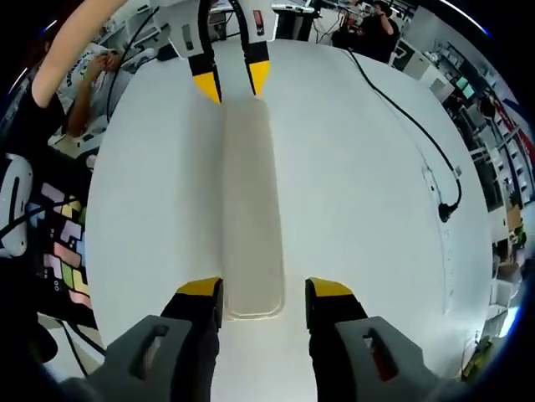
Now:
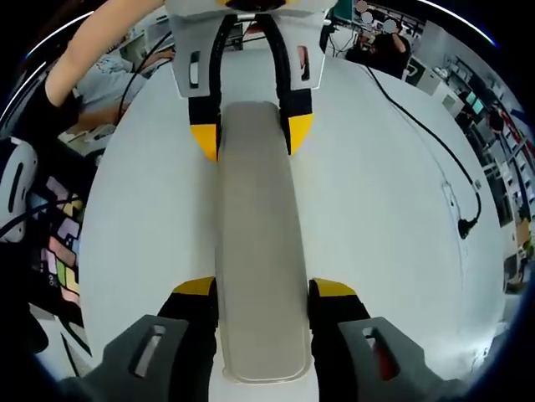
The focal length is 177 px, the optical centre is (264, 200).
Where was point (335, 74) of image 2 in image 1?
[317, 60]
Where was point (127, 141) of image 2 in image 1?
[120, 137]
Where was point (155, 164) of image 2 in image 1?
[149, 157]
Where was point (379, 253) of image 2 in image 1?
[355, 228]
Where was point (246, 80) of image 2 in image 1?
[230, 71]
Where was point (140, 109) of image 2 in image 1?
[130, 104]
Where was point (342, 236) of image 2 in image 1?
[319, 213]
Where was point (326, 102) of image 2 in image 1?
[307, 90]
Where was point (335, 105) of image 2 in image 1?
[316, 93]
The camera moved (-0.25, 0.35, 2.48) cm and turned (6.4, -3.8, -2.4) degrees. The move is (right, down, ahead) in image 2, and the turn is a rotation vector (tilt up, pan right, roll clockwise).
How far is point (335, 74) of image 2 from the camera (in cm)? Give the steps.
Match in image 1: (317, 60)
Lens distortion: too large to triangulate
Depth by eye ≈ 30.3 cm
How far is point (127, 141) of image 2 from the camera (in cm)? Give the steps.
Match in image 1: (120, 137)
Lens distortion: too large to triangulate
Depth by eye ≈ 19.8 cm
